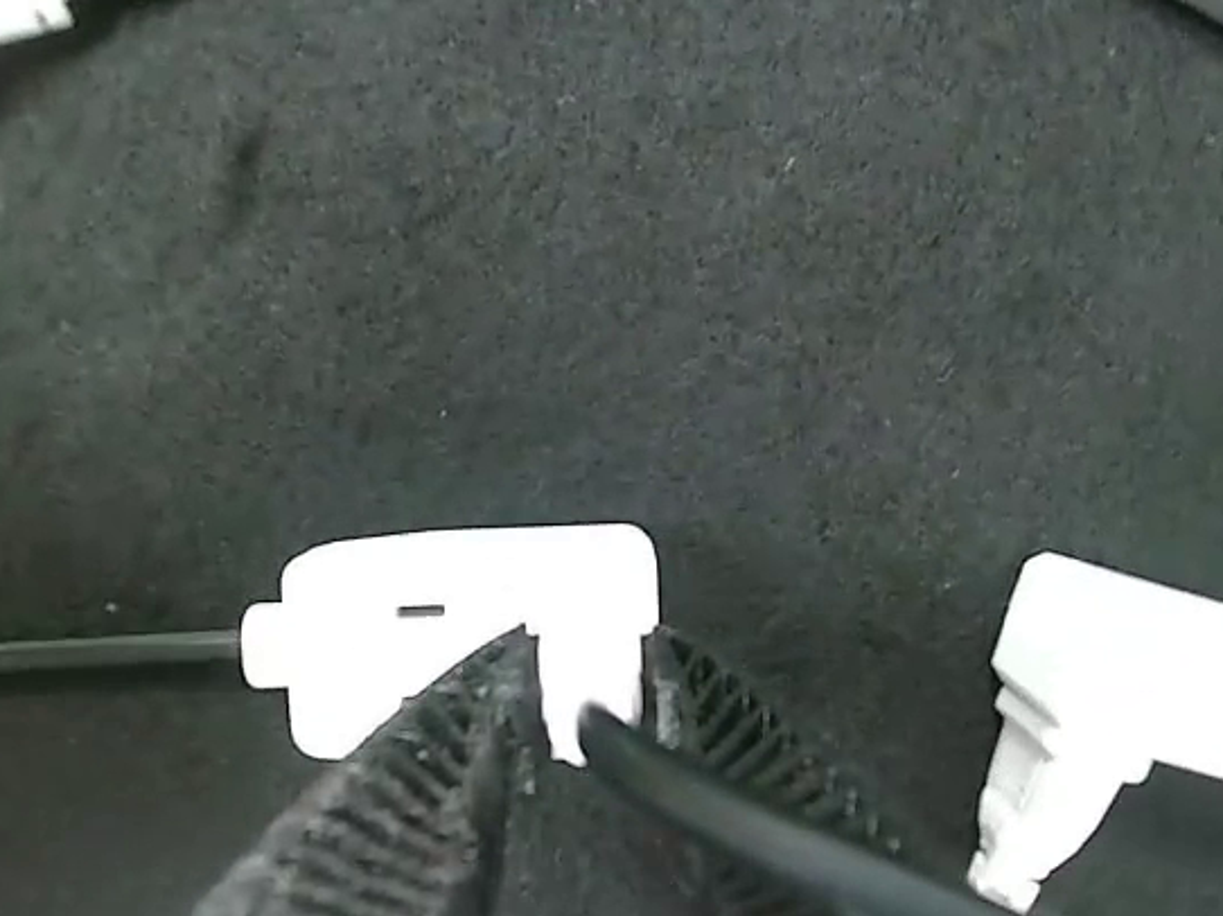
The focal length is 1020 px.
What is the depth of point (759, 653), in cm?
15.4
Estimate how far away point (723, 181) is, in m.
0.152
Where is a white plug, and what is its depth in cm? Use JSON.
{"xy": [375, 619], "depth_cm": 13.2}
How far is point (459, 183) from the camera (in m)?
0.148
